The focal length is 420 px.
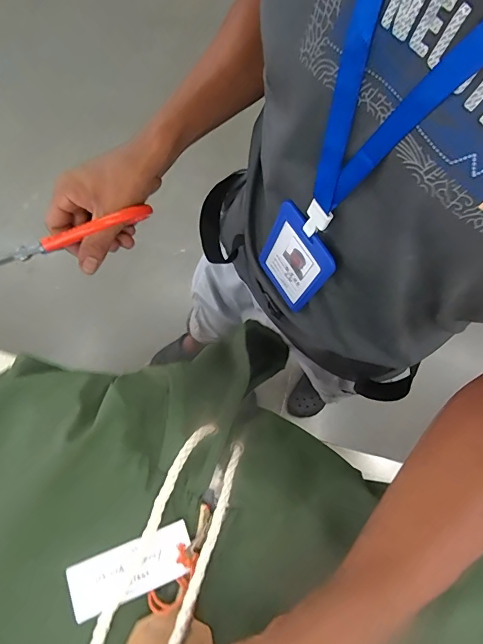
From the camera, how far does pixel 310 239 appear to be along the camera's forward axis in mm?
323

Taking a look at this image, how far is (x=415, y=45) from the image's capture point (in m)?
0.179

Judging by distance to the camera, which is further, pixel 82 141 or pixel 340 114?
pixel 82 141

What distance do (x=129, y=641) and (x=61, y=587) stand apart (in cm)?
5.6

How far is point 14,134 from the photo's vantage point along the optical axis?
5.876 ft

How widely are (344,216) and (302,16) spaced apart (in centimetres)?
11.7

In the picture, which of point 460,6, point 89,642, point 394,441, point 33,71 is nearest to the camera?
point 460,6

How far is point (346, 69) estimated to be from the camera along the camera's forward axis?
207 mm

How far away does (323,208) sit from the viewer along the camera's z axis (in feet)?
0.948

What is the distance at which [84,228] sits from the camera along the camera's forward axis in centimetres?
35.8

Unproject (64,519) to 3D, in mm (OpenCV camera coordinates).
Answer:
(-122, 136, 286)

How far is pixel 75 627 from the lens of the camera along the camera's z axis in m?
0.268

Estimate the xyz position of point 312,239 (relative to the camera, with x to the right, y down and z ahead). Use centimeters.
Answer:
(5.5, -6.4, 32.1)

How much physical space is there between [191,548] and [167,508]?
31mm

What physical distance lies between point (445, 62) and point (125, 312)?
4.251 feet

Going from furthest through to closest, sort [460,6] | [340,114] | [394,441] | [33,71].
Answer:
1. [33,71]
2. [394,441]
3. [340,114]
4. [460,6]

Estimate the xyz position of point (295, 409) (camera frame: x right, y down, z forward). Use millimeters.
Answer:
(162, 258, 1232)

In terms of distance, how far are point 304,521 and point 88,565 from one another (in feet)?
0.494

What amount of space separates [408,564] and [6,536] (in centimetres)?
25.0

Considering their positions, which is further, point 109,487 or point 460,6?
point 109,487

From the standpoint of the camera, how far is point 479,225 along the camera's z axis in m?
0.204

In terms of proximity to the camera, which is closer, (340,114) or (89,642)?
(340,114)

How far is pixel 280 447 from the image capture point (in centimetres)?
36.4
